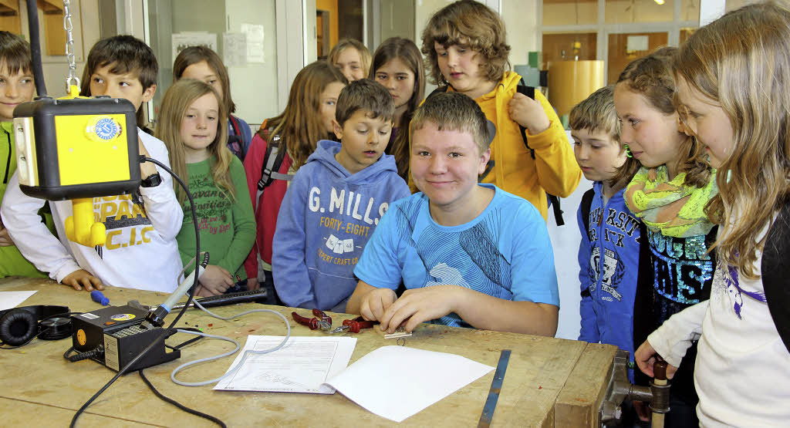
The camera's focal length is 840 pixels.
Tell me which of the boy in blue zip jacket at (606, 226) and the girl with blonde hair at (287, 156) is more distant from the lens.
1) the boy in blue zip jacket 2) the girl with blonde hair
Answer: 2
